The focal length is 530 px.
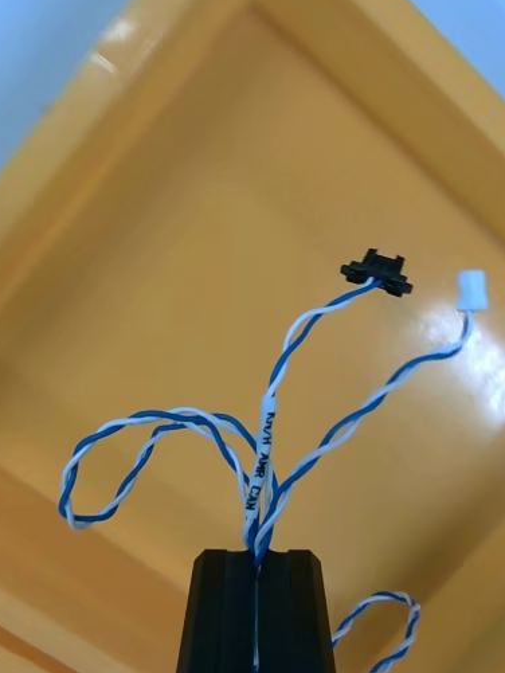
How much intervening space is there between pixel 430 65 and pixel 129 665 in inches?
11.48

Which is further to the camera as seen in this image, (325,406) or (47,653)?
(325,406)

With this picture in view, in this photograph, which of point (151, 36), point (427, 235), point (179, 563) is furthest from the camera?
point (179, 563)

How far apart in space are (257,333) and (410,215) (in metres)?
0.102

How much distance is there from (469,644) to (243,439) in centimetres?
16.7

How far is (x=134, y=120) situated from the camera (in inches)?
9.63

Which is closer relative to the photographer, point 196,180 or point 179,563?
point 196,180

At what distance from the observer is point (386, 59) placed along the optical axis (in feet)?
0.714

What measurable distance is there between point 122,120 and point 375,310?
0.158 meters

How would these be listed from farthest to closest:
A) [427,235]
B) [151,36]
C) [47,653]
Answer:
1. [427,235]
2. [47,653]
3. [151,36]

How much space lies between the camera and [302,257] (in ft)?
0.902

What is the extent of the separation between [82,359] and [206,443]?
0.080 meters

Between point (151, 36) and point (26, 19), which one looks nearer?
point (151, 36)

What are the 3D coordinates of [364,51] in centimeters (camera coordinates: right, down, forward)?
(4.9, -12.5, 22.5)

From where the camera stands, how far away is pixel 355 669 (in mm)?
335

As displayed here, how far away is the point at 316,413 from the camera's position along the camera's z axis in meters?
0.295

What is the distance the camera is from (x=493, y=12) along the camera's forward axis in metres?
0.256

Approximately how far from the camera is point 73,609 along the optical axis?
9.88 inches

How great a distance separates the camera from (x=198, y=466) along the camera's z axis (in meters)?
0.297

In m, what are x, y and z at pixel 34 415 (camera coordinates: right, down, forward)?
(-0.115, 0.042, 0.282)

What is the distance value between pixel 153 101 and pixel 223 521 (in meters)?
0.227

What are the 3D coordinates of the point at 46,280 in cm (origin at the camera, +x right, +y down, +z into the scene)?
(-10.4, -2.8, 26.6)

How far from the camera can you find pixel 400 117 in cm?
25.2
